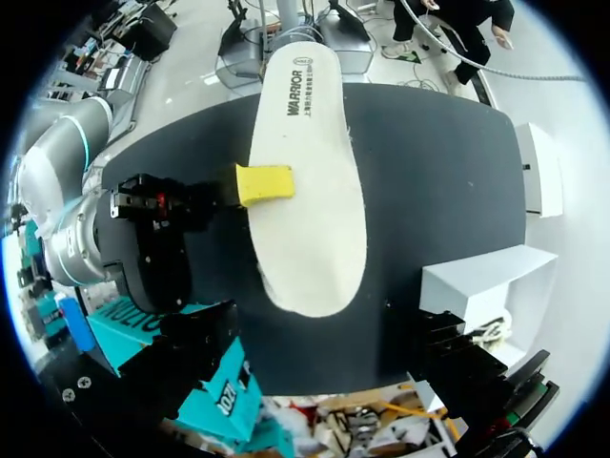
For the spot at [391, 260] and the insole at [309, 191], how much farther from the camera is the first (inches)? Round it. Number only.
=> 8
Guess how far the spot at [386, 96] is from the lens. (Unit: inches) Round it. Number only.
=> 12
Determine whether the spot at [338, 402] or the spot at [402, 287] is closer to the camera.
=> spot at [402, 287]
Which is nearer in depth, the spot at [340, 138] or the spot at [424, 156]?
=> spot at [340, 138]
